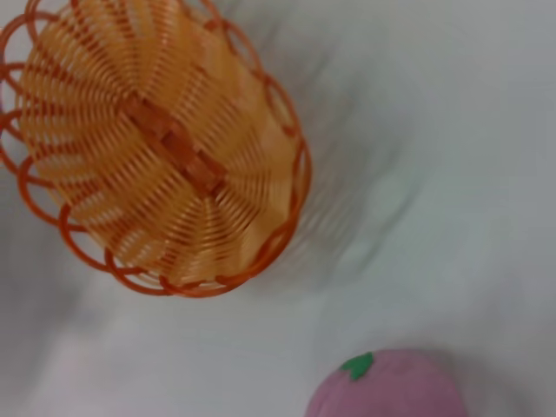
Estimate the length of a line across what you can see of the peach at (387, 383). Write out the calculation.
Actual size ≈ 5.0 cm
Endpoints: (322, 383), (454, 383)
Apparent size = 454 − 322 = 132 px
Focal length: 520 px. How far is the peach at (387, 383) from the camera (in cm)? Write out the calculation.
Depth = focal length × actual size ÷ apparent size = 520 × 5.0 ÷ 132 = 19.7 cm
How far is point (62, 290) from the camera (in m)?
0.282
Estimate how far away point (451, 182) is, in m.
0.236
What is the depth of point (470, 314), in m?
0.224
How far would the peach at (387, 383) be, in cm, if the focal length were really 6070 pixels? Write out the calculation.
Depth = focal length × actual size ÷ apparent size = 6070 × 5.0 ÷ 132 = 229.9 cm
